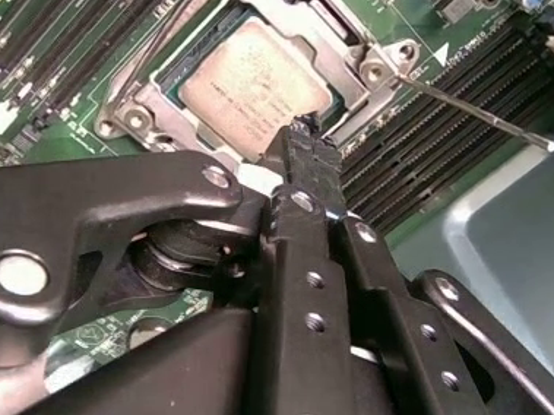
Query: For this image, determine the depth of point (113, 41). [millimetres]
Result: Somewhere near 188 millimeters.
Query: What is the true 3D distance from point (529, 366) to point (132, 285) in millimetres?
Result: Around 77 millimeters.
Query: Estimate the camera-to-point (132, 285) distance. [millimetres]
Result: The depth is 111 millimeters.
